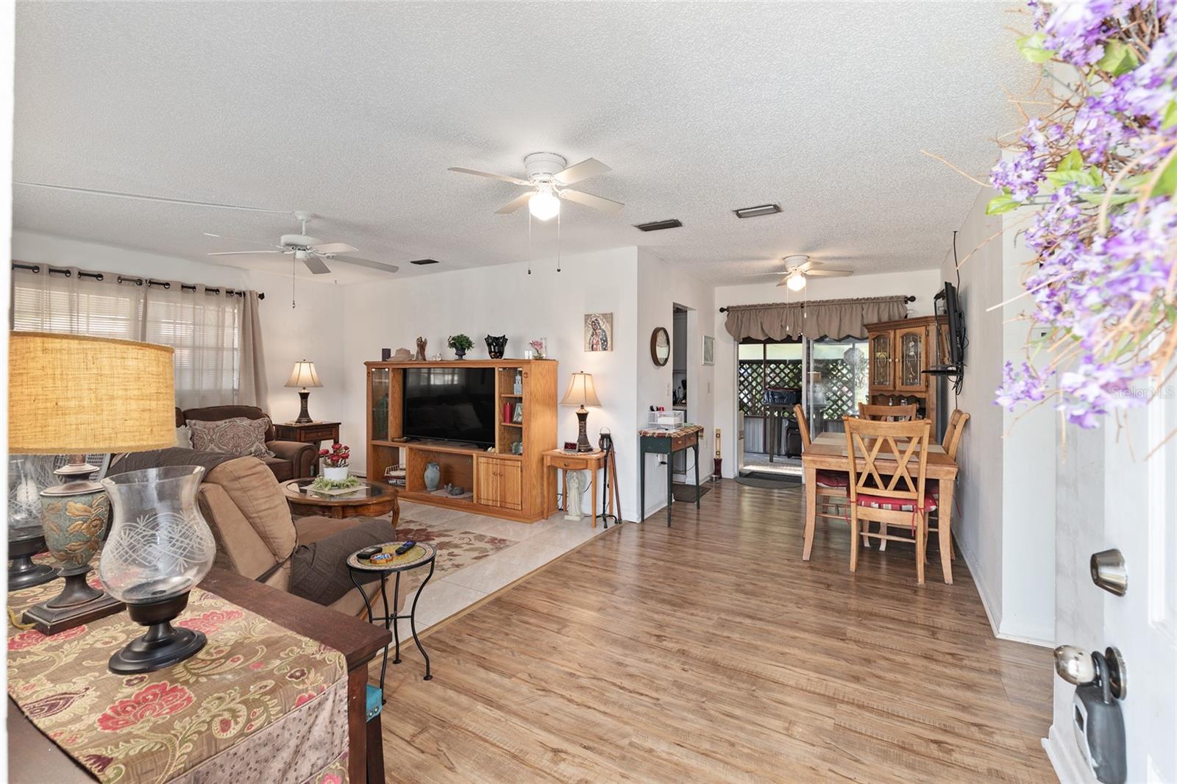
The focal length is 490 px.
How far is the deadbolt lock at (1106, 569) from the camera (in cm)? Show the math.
Opposite edges: (1114, 548), (1114, 595)
Actual size ≈ 6.8 cm
Size in pixels = 595 − 548 = 47 px
Distance = focal length × actual size / size in pixels = 490 × 6.8 / 47 = 70.9 cm
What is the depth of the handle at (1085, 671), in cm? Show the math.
Opposite edges: (1055, 671), (1126, 671)
Actual size ≈ 10.1 cm
Size in pixels = 1126 − 1055 = 71 px
Distance = focal length × actual size / size in pixels = 490 × 10.1 / 71 = 69.7 cm
